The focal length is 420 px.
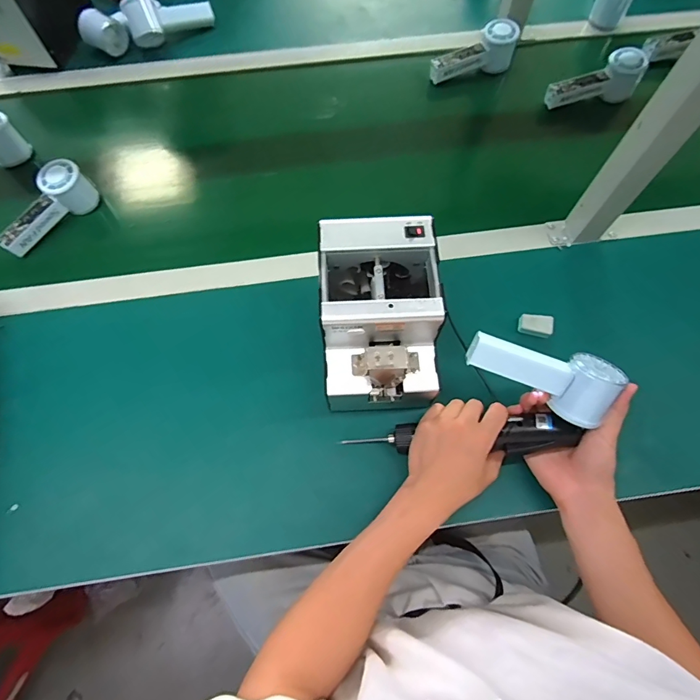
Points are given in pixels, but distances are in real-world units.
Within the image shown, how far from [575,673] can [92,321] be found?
0.654 meters

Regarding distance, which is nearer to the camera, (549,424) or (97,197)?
(549,424)

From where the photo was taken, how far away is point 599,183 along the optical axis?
0.544 metres

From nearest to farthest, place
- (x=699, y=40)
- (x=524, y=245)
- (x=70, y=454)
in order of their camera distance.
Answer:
(x=699, y=40) → (x=70, y=454) → (x=524, y=245)

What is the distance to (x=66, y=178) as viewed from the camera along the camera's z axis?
0.603 meters

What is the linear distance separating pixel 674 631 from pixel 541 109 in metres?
0.806

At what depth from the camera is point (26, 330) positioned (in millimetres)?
573

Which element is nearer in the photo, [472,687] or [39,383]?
[472,687]

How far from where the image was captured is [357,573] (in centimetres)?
42.3

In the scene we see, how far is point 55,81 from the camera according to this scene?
0.774m

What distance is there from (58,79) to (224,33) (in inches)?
12.42

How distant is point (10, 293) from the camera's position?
1.897ft

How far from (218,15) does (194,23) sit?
53mm

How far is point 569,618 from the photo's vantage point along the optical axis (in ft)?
1.295

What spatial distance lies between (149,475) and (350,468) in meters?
0.257

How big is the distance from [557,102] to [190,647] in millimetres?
1434

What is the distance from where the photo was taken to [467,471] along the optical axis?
0.450 metres

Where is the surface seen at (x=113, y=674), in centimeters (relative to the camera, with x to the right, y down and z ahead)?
(-58.8, 80.6, 104.9)

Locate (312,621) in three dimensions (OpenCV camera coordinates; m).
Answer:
(-0.034, 0.251, 0.390)

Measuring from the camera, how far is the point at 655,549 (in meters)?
1.146

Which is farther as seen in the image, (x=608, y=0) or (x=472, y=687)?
(x=608, y=0)

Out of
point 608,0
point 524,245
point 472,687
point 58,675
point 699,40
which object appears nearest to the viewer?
point 472,687

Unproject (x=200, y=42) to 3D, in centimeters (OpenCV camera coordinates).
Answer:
(-27.6, -56.7, 77.8)
